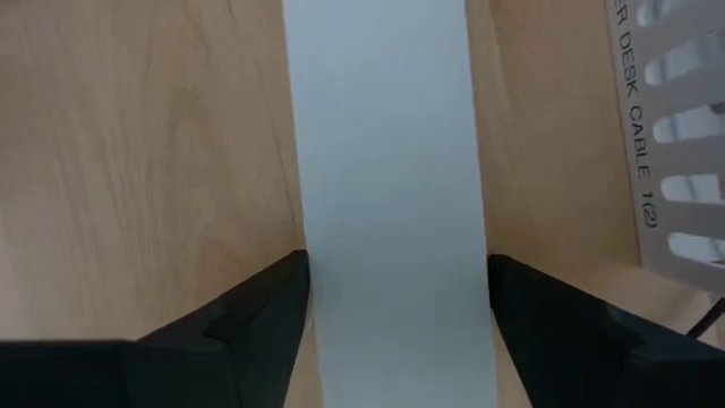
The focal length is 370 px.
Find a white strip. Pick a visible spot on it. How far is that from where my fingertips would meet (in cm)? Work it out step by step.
Where the fingertips would meet: pixel (400, 268), depth ≈ 10.9 cm
White strip: pixel (381, 74), depth ≈ 10.3 cm
Ahead = object depth − fingertip depth = 10.3 − 10.9 = -0.6 cm
Right of the fingertips ≈ -0.6 cm
Down from the fingertips ≈ -5.5 cm
Distance = √(ahead² + right² + down²) = √((-0.6)² + (-0.6)² + (-5.5)²) = 5.6 cm
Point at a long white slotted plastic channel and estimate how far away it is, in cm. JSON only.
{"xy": [668, 32], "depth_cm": 8.6}
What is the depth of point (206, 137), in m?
0.118
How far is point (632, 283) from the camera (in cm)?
10.9
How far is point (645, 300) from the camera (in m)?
0.110
